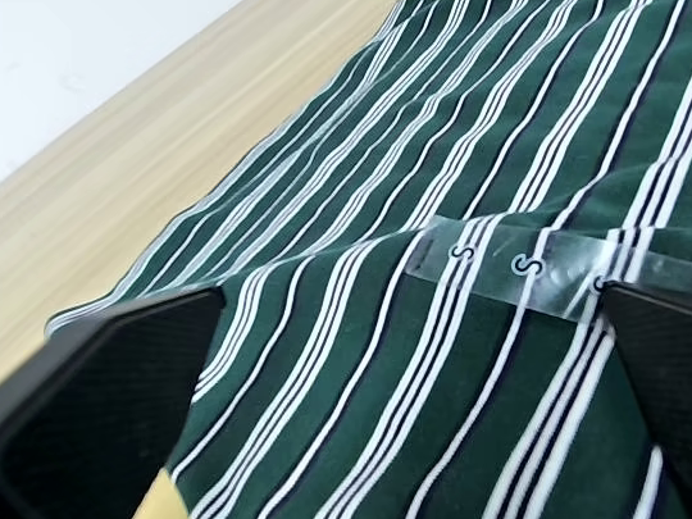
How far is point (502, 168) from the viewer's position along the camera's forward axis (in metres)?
0.160

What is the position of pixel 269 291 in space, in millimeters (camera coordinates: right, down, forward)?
(-31, 13, 162)

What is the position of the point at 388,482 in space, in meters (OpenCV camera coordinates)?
(0.011, 0.059, 0.099)

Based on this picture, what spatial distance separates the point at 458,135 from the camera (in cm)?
19.5

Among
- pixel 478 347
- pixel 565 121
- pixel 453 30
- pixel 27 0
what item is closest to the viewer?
pixel 478 347

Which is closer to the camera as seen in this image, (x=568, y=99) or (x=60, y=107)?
(x=568, y=99)

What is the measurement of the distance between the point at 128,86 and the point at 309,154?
0.458 m

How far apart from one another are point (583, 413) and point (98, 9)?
2.241 feet

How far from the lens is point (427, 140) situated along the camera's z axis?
0.207 meters

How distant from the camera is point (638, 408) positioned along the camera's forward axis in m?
0.081

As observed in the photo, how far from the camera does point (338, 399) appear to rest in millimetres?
124

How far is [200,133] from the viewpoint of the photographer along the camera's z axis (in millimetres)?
382

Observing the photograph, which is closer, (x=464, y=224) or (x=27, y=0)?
(x=464, y=224)

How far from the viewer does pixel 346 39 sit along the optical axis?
38.0 centimetres

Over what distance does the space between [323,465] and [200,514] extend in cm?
4.5

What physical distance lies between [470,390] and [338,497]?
0.154 feet

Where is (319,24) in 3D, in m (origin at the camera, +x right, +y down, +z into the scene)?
(-0.027, -0.253, 0.438)

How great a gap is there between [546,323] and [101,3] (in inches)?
26.16

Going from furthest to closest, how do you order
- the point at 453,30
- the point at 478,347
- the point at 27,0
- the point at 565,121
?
the point at 27,0 → the point at 453,30 → the point at 565,121 → the point at 478,347

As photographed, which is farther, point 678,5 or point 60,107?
point 60,107

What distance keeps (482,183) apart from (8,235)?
46.6 cm

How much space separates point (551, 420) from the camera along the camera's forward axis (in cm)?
8.8

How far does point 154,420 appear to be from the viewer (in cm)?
7.1
